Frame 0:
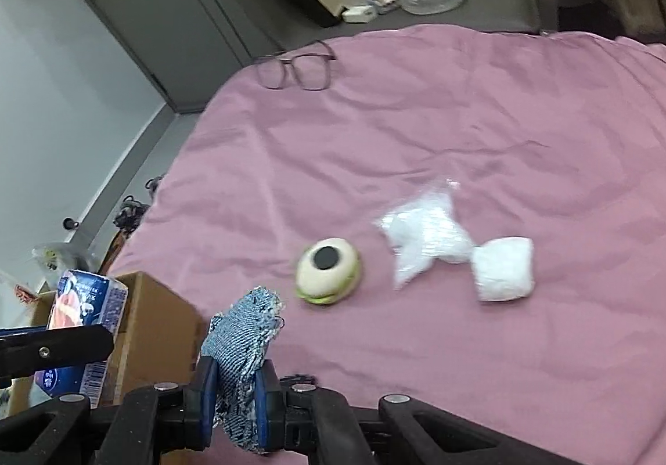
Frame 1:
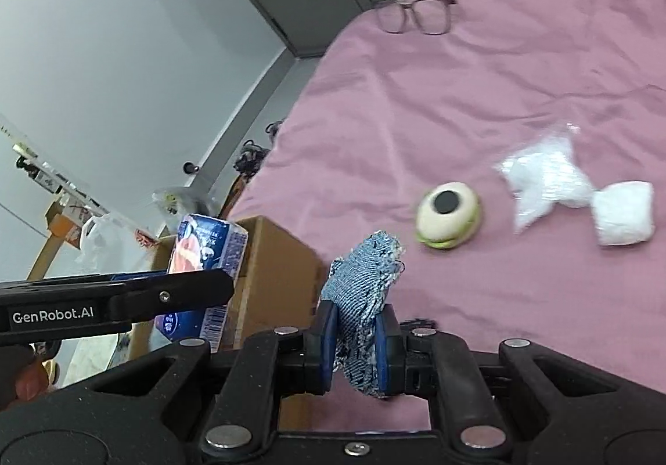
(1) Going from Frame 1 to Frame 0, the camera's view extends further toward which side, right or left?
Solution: right
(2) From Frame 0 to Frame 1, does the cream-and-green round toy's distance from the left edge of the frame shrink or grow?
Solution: grow
